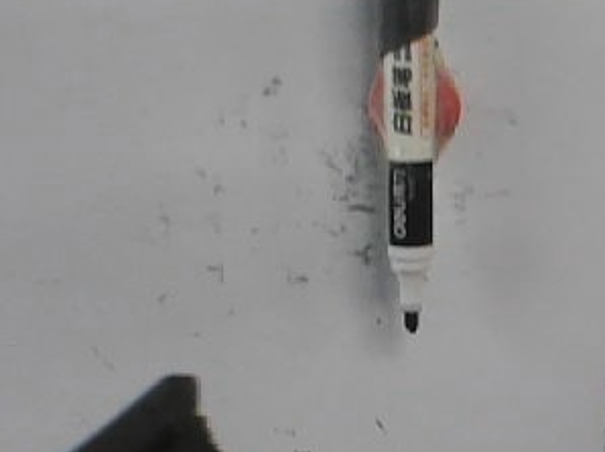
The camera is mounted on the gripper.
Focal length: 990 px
Checking: how far is the surface at (571, 398) from my camera right now? In centimeters, please. Just the number. 34.0
Please tell me the depth of the surface at (500, 114) as seen from the camera. In centimeters, please. Just the number. 32.2
how far is the surface at (571, 398) from the surface at (262, 329) in real life
In centimeters, please. Just the number. 11.0
camera to the surface at (262, 329) distance pls
In centimeters, please. Just the number. 34.7
what depth is the surface at (98, 187) at
In centimeters, please. Just the number. 34.3
I want to know how far the surface at (486, 140) is from the camera. In centimeters, please. Just the number. 32.4
Let me know whether the surface at (476, 25) is farther from the camera than 20 cm. (yes/no) yes
